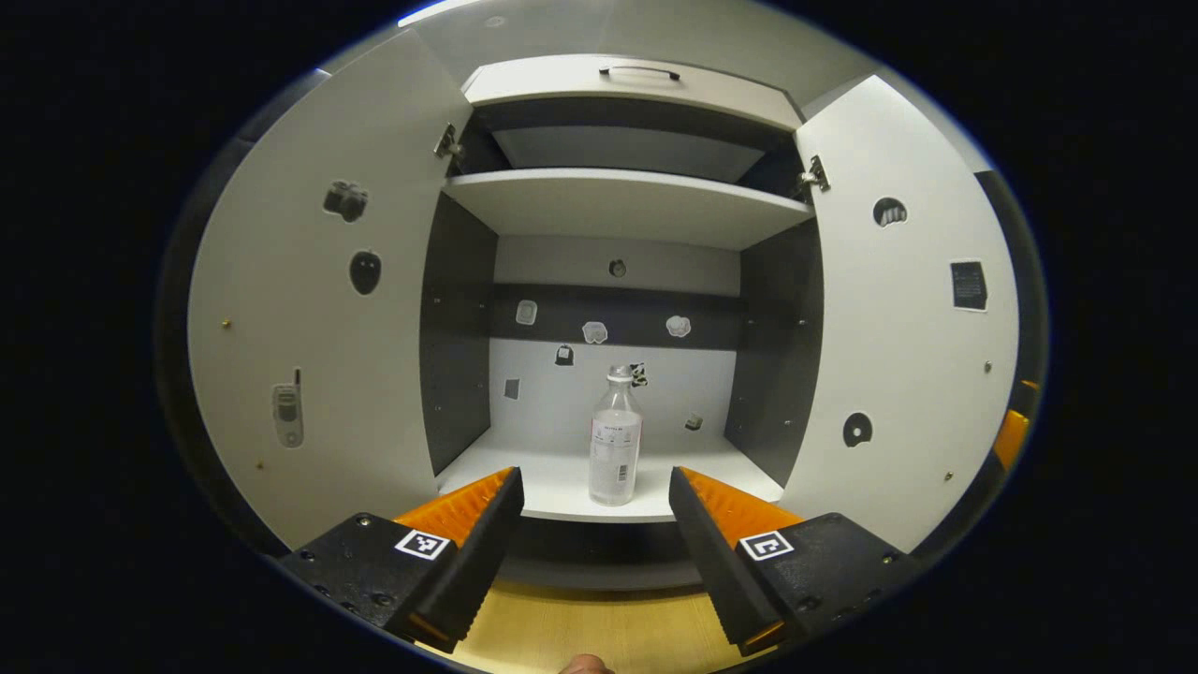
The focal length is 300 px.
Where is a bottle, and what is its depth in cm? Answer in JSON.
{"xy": [618, 417], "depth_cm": 30.8}
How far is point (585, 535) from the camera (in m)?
0.423
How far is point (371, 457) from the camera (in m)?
0.183
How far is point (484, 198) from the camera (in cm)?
34.3
